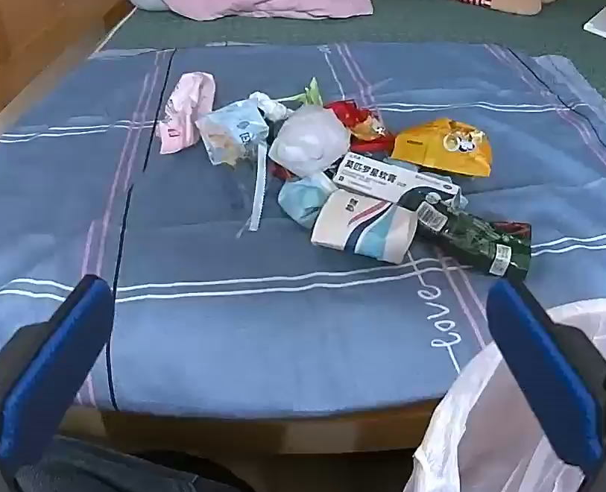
### What is the Euclidean distance between pixel 279,142 and pixel 84,104?
1: 391 mm 2: 211 mm 3: 724 mm 4: 114 mm
1

### What's the range from the camera to pixel 390,176?
1: 482 mm 2: 993 mm
1

### Pixel 279,142: less than 300 mm from camera?
1: No 2: Yes
1

